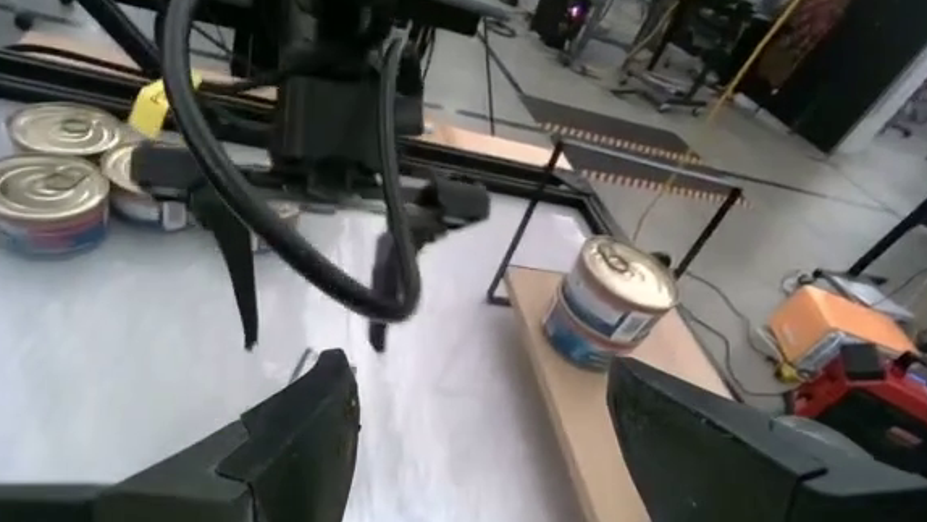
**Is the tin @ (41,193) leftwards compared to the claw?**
yes

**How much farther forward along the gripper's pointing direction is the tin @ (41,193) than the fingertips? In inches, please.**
about 11.5 inches

